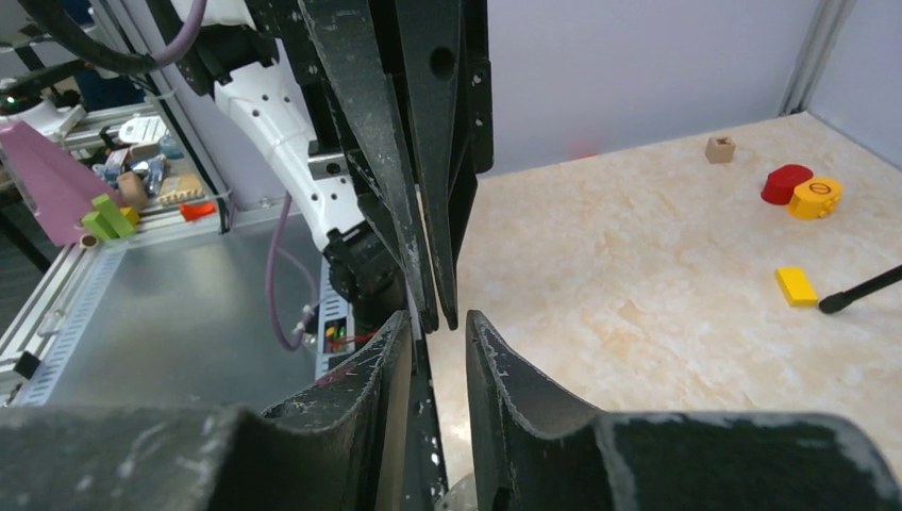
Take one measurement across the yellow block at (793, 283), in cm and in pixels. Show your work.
Real span ≈ 4.9 cm
Endpoints: (786, 268), (805, 306)
Apparent span = sqrt((805 - 786)^2 + (306 - 268)^2) = 42 px
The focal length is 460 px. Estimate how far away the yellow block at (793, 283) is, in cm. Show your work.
Depth = focal length * real span / apparent span = 460 * 4.9 / 42 = 53.7 cm
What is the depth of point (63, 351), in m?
0.61
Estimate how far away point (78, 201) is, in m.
0.76
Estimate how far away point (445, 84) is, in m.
0.14
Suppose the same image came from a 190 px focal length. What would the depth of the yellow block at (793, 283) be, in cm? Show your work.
Depth = focal length * real span / apparent span = 190 * 4.9 / 42 = 22.2 cm
